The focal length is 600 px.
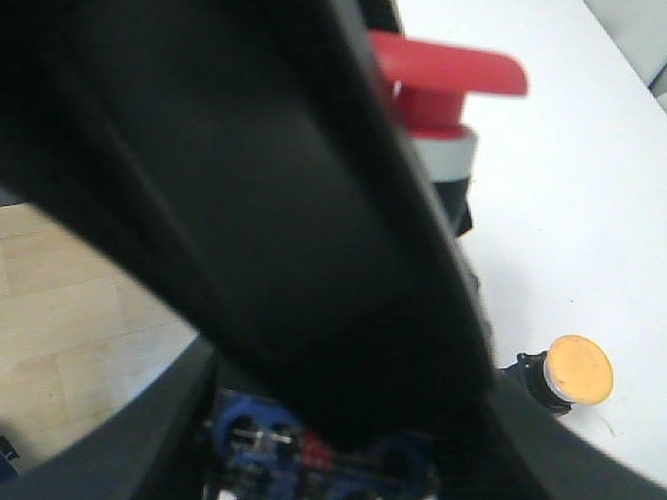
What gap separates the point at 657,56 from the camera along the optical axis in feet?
1.978

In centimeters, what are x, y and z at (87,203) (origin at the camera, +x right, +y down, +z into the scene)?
(-2.2, -0.4, 5.5)

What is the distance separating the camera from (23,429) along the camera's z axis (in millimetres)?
917

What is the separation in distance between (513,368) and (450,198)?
31.8 cm

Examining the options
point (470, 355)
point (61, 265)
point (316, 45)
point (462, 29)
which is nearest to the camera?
point (316, 45)

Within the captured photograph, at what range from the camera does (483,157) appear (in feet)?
1.664

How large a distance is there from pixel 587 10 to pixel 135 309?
2.640ft

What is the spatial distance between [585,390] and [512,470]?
28.8 centimetres

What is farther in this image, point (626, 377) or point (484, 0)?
point (484, 0)

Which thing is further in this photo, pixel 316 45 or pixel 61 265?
pixel 61 265

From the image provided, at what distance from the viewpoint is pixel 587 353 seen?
1.132 feet

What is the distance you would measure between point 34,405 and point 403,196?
1.015m

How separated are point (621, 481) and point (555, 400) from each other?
30.0 centimetres

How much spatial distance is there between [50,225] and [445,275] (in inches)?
43.89

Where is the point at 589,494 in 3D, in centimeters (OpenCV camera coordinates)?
(2.7, 2.6, 6.5)

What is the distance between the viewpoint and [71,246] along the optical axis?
1050 millimetres

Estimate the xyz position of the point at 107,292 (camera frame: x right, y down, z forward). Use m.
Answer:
(-0.385, 0.071, 1.031)

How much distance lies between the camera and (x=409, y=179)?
61 millimetres

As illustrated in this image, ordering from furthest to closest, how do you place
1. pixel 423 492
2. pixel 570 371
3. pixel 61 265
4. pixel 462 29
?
pixel 61 265, pixel 462 29, pixel 570 371, pixel 423 492

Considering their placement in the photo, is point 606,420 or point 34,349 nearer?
point 606,420

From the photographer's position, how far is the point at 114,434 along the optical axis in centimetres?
7.6

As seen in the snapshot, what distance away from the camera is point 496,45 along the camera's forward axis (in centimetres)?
58.2

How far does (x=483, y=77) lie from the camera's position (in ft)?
0.261
